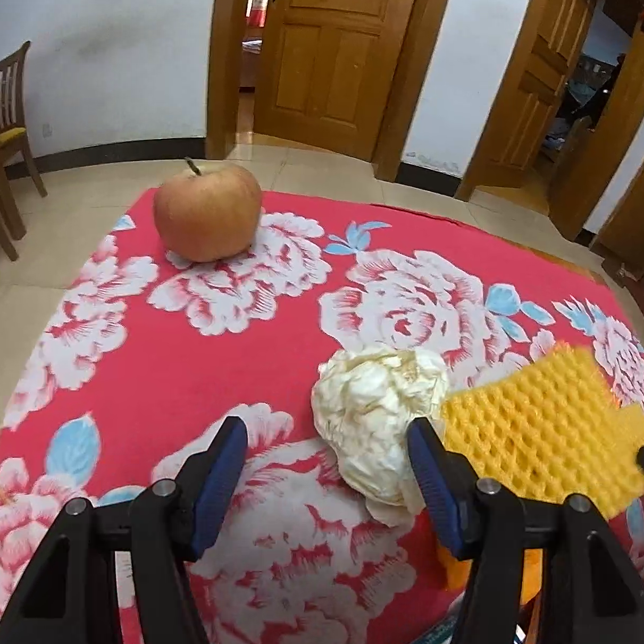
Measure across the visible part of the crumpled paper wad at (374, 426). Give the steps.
True size: about 6.2 cm
Opposite edges: (363, 496), (387, 346)
Size in the image = sqrt((387 - 363)^2 + (496 - 346)^2) = 152 px
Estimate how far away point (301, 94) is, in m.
1.457
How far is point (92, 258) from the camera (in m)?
0.193
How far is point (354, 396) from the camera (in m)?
0.121
